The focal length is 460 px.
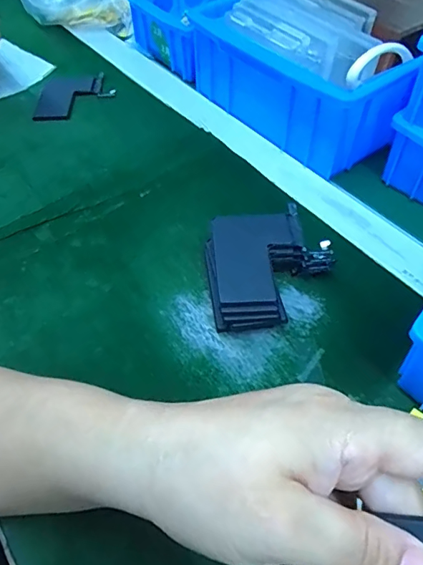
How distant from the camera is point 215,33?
1.398 feet

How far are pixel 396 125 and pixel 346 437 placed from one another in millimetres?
292

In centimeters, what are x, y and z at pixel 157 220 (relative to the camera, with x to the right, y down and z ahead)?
(-4.5, -5.1, 37.8)

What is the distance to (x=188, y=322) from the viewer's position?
12.59 inches

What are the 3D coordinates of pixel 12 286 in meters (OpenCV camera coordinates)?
(-0.148, 0.003, 0.333)

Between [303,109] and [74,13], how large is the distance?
385 millimetres

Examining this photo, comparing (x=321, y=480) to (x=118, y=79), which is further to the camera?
(x=118, y=79)

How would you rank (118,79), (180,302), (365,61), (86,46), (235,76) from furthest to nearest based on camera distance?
1. (86,46)
2. (118,79)
3. (235,76)
4. (365,61)
5. (180,302)

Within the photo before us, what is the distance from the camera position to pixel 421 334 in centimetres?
24.6

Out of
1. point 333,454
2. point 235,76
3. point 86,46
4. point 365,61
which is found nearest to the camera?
point 333,454

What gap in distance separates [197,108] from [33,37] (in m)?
0.27

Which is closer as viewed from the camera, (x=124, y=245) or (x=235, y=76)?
(x=124, y=245)

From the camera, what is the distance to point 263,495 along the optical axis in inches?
5.69

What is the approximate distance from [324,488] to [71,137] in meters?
0.40

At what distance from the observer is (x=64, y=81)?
510 millimetres

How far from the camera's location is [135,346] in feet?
1.01

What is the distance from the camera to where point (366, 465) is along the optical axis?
15.7 cm

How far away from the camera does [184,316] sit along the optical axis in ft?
1.06

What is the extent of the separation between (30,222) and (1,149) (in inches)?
4.54

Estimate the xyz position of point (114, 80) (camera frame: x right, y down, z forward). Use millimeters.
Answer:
(-111, -232, 518)

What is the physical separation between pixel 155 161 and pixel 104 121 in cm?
9.6

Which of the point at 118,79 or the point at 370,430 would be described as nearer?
the point at 370,430

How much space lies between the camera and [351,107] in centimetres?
35.2
